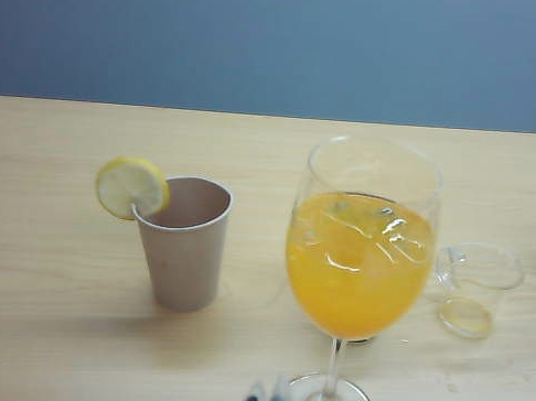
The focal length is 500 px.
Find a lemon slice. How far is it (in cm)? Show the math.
Location: (131, 185)
Endpoints: (95, 188), (169, 188)
Size in the image = 169 − 95 = 74 px
Actual size ≈ 5.5 cm
Distance = focal length × actual size / size in the image = 500 × 5.5 / 74 = 37.2 cm
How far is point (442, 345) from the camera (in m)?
0.417
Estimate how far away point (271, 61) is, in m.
1.764
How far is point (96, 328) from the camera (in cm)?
39.1
